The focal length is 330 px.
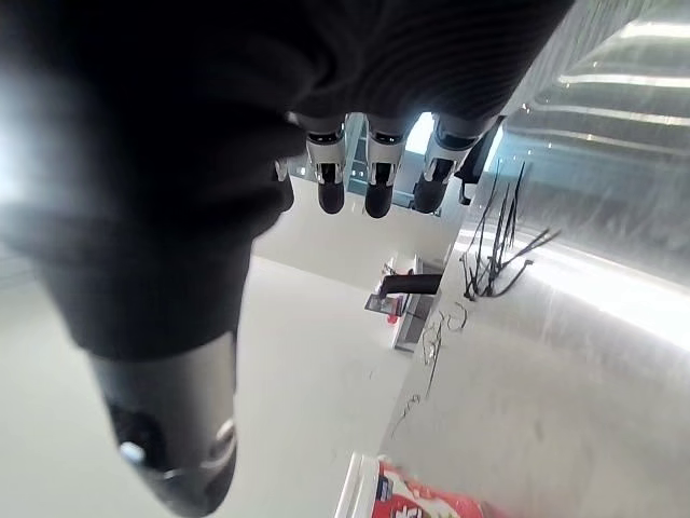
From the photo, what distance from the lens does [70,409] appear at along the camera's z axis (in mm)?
1036

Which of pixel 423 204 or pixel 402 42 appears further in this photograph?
pixel 423 204

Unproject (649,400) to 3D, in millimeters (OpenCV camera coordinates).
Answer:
(143, 59, 147)

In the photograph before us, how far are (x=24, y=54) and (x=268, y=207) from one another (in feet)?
0.123

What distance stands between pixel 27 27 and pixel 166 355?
5.2 centimetres

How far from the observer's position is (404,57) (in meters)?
0.071

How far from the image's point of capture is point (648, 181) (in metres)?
0.198

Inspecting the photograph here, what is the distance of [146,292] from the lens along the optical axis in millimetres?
56

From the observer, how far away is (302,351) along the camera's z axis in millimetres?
1491

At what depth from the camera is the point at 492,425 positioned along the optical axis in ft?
0.910

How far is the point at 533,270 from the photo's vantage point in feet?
0.987

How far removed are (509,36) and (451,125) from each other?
0.156ft

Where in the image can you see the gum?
(414,501)

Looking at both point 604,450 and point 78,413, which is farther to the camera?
point 78,413

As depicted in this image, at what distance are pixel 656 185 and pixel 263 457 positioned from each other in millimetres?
1099

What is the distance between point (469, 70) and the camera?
0.244ft

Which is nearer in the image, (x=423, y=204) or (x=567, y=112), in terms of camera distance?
(x=423, y=204)

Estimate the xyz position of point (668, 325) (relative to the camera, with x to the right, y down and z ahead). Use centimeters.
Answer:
(15.5, 2.5, 15.1)
